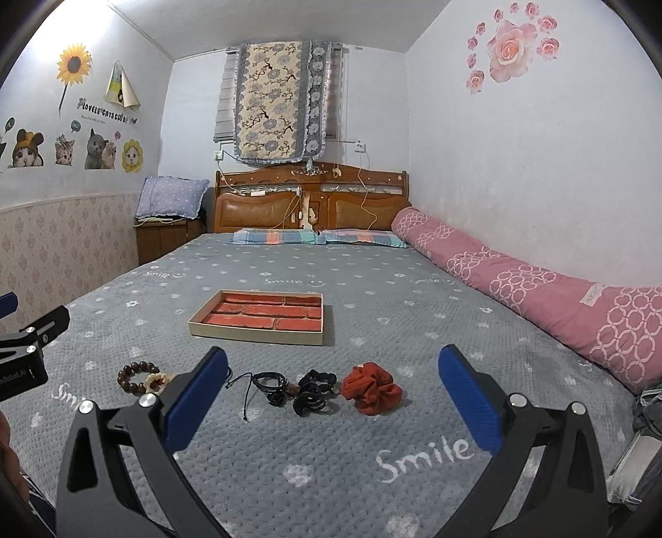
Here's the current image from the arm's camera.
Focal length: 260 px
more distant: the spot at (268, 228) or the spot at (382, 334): The spot at (268, 228)
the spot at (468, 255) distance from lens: 1.1 m
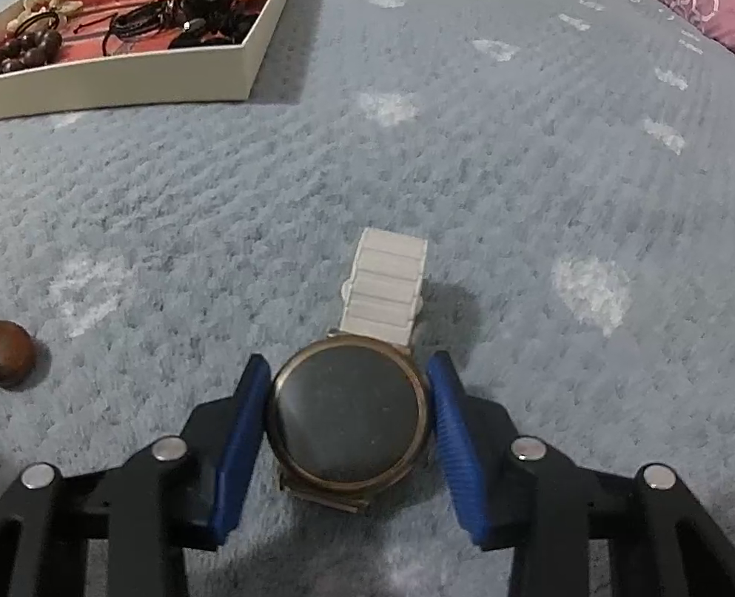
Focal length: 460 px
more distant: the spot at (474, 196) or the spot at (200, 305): The spot at (474, 196)
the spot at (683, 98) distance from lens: 0.3 m
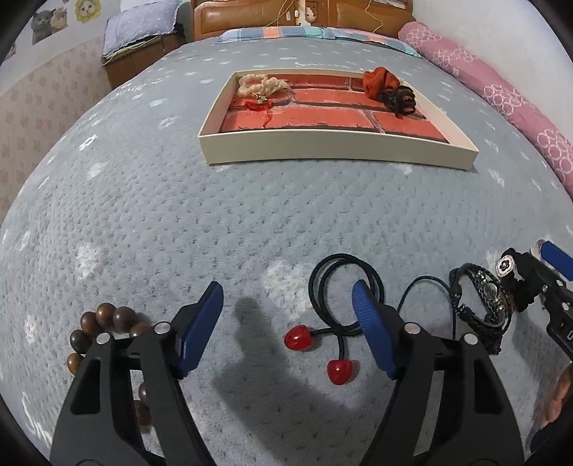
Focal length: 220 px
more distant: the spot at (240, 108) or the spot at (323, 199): The spot at (240, 108)
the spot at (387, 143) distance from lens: 0.2 m
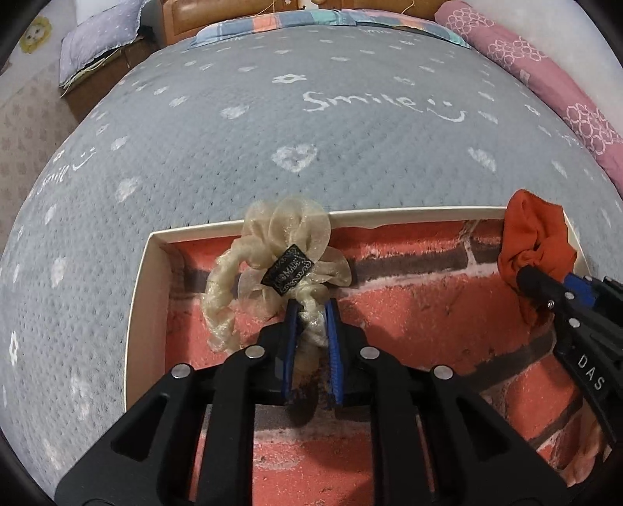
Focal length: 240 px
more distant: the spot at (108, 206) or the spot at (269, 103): The spot at (269, 103)
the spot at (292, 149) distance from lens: 0.2 m
